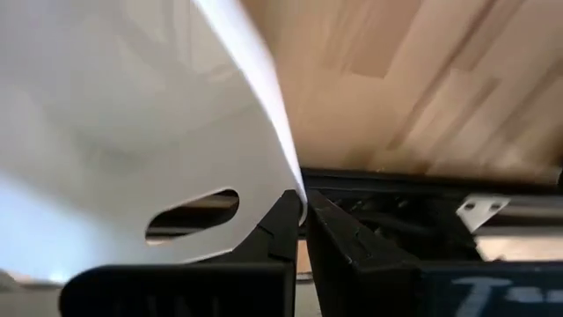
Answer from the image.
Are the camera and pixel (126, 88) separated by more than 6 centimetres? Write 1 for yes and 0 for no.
1
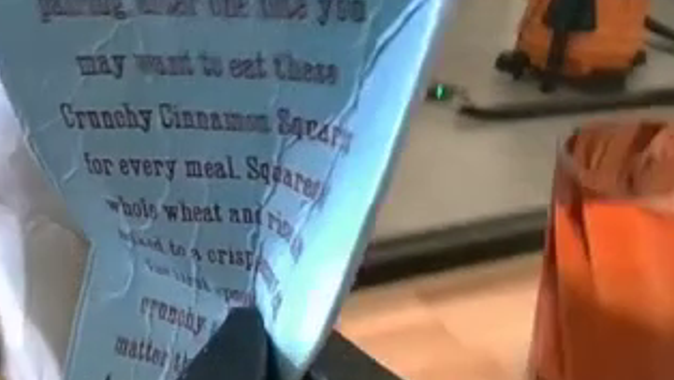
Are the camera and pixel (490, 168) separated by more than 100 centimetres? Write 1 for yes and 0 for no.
1
